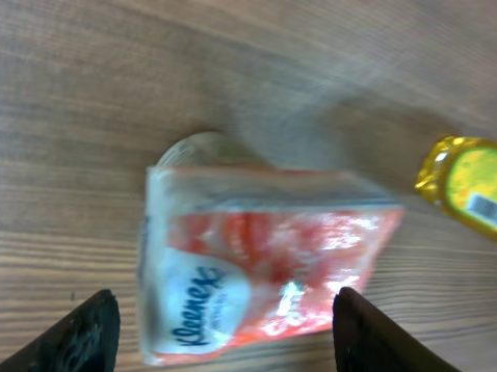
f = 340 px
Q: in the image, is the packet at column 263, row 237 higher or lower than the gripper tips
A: Higher
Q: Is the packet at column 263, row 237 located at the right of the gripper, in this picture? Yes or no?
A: Yes
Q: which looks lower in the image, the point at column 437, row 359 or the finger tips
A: The point at column 437, row 359
